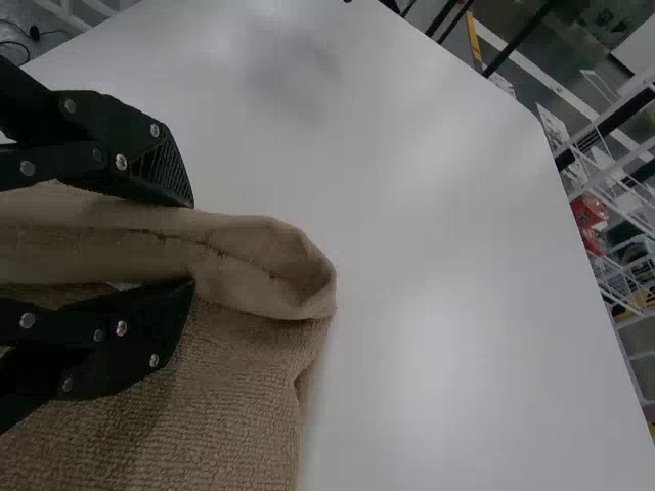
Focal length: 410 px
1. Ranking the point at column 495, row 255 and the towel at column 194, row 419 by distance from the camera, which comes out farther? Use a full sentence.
Checking the point at column 495, row 255 against the towel at column 194, row 419, the farther from the camera turns out to be the point at column 495, row 255.
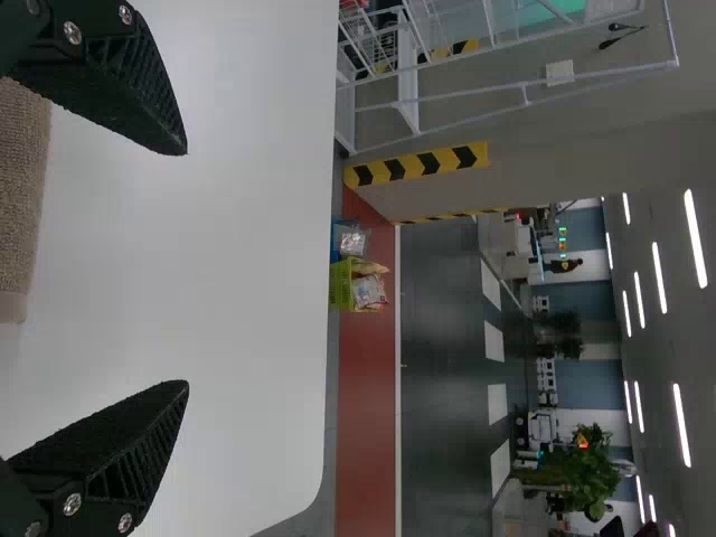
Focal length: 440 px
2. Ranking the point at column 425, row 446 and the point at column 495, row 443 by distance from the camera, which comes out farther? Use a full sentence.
Checking the point at column 425, row 446 against the point at column 495, row 443, the farther from the camera turns out to be the point at column 495, row 443.
